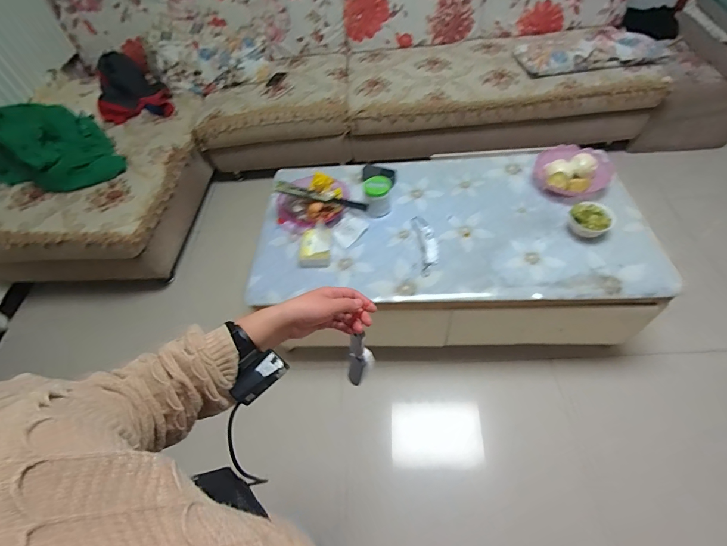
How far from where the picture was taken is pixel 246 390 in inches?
17.33

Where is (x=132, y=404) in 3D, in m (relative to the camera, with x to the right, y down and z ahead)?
(-0.228, 0.130, 0.361)

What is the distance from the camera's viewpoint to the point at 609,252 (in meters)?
1.117

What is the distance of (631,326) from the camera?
1.130 meters

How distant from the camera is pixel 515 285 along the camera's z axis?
1091 mm

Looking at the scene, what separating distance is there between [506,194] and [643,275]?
0.481 metres

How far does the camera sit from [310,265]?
116.2cm

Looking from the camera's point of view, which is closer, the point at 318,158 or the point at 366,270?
the point at 366,270

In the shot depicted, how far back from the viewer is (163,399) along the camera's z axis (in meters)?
0.398

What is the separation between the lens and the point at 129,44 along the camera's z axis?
179.5 cm

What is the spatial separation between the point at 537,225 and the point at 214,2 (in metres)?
1.908

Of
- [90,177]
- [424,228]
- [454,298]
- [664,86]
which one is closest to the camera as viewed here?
[454,298]

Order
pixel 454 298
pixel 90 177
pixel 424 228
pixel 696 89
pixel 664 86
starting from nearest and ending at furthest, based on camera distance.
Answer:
pixel 454 298 < pixel 424 228 < pixel 90 177 < pixel 664 86 < pixel 696 89

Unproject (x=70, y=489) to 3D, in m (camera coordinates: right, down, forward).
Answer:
(-0.149, 0.110, 0.185)

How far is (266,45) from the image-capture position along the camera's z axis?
1.848 m

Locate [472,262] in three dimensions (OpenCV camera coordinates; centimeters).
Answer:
(34.3, -3.3, 115.1)

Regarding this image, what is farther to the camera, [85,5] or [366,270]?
[85,5]

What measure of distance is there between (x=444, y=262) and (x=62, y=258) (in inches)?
57.17

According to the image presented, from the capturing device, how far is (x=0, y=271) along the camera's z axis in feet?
4.849

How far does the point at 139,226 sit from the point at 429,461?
5.993ft

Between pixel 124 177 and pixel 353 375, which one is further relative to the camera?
pixel 124 177

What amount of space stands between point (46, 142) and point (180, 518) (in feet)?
5.830

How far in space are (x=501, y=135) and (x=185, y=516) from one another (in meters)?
2.028
